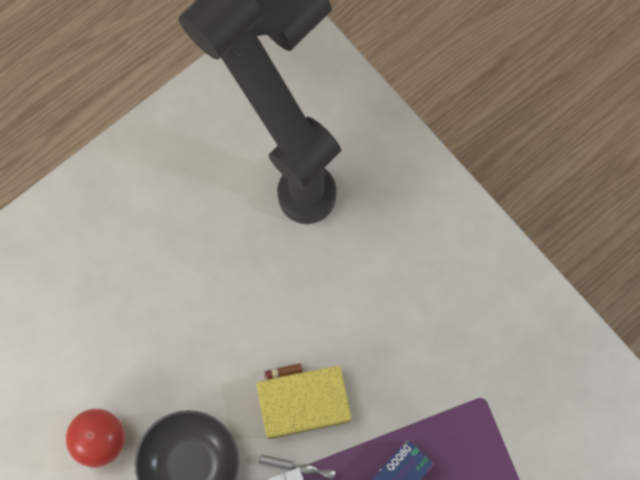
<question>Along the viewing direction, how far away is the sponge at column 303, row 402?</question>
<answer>1.53 meters</answer>
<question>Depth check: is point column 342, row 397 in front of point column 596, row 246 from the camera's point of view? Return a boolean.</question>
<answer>true</answer>
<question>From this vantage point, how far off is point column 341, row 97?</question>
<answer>1.67 meters</answer>
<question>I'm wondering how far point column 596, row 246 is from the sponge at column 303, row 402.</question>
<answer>0.97 meters</answer>
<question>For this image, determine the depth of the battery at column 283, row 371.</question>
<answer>1.56 meters</answer>
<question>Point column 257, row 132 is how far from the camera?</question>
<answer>1.66 meters</answer>
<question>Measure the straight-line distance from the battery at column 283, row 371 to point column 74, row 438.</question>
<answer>0.28 meters</answer>
